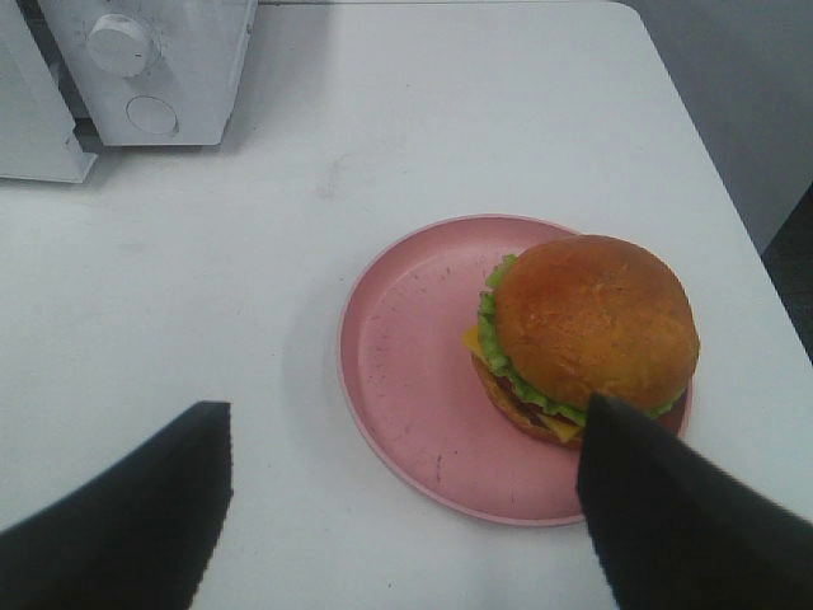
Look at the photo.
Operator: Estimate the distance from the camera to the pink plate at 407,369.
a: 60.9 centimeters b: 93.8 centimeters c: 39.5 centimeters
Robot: c
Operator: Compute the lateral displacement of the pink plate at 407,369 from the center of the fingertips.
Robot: 0.6 centimeters right.
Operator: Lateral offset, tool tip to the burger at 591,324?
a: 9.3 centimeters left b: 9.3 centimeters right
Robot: b
